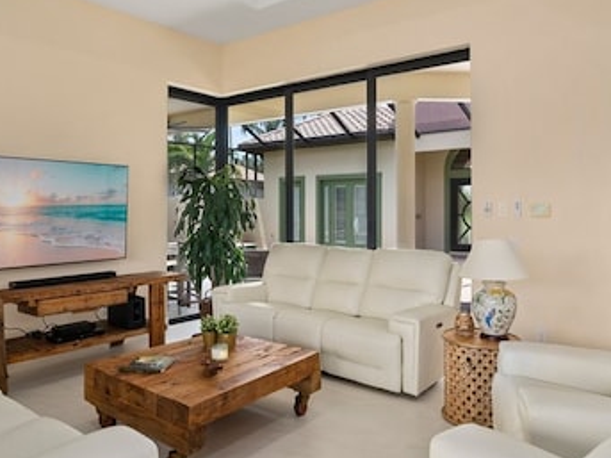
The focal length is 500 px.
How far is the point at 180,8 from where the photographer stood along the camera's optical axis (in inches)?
176

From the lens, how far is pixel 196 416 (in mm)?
2350

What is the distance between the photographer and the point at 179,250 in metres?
5.37

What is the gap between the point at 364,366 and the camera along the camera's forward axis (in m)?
3.57

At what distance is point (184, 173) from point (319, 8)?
2.13 m

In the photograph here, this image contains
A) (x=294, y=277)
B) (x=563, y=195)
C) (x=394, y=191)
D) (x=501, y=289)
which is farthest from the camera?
(x=394, y=191)

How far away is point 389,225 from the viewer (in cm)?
662

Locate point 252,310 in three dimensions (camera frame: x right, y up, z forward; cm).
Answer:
(-45, -67, 415)

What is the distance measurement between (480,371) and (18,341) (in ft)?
10.6

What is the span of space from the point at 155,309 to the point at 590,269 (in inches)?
132

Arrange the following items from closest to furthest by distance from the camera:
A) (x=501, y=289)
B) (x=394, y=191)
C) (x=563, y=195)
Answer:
1. (x=501, y=289)
2. (x=563, y=195)
3. (x=394, y=191)

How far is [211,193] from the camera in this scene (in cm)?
499

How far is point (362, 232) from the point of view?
7.02m

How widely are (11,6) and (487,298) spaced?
13.7ft

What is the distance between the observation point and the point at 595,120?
142 inches

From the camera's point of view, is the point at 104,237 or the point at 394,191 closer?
the point at 104,237

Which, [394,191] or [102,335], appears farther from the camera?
[394,191]

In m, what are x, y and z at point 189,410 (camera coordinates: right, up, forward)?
(-0.54, -0.83, 2.32)

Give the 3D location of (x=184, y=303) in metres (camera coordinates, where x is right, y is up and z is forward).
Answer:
(-1.41, -0.85, 5.74)

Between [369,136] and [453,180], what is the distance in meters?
5.81

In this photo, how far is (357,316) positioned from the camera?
4.06 metres

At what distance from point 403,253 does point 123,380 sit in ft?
7.76

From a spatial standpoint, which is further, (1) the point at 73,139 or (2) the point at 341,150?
(2) the point at 341,150
